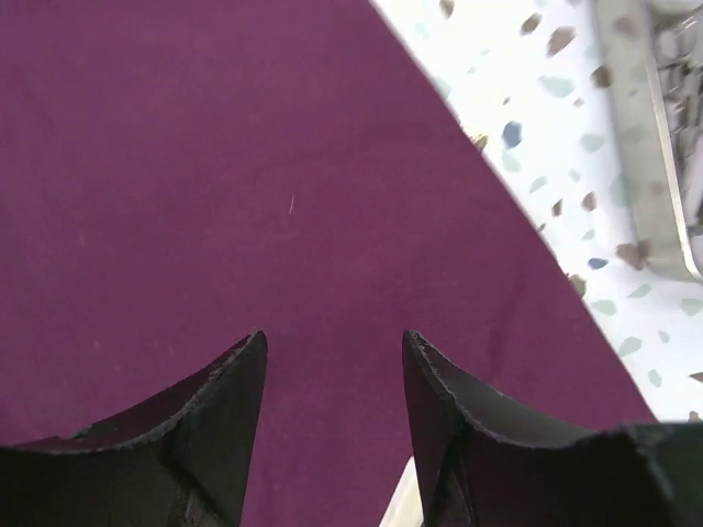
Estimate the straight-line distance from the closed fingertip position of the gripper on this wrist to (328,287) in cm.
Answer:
10.5

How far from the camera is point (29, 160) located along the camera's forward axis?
24.5 cm

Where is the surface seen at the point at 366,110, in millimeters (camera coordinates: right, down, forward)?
(4, -93, 252)

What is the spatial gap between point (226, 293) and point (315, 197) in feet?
0.252

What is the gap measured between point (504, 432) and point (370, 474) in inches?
8.22

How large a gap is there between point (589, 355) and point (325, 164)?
7.69 inches

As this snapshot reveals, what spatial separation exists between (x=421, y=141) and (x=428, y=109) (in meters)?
0.020

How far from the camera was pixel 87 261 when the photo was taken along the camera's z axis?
0.246 m

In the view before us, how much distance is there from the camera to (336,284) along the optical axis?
25.2 centimetres

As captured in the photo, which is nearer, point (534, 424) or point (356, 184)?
point (534, 424)

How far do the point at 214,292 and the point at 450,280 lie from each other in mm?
139

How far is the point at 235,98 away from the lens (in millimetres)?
250

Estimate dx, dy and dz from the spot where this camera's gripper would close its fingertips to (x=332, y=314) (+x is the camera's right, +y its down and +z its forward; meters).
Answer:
(-0.007, 0.003, 0.104)

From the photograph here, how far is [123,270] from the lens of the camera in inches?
9.73

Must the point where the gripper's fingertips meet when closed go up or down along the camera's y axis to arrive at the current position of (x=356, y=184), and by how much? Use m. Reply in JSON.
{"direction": "up", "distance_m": 0.073}

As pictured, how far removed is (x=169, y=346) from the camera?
0.248 meters

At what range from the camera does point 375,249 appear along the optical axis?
0.253 meters

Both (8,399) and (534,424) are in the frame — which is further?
(8,399)

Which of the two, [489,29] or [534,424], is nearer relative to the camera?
[534,424]

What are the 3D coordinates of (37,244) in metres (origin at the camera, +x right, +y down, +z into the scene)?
(-0.186, -0.013, 0.245)

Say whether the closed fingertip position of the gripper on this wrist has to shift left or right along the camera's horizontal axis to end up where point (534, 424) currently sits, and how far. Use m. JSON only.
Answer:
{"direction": "right", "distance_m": 0.038}

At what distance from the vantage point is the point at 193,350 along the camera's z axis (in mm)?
249

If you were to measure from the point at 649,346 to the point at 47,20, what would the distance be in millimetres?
408

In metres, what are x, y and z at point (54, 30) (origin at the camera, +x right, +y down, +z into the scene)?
(-0.176, -0.137, 0.245)

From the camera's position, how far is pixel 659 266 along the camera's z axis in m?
0.251
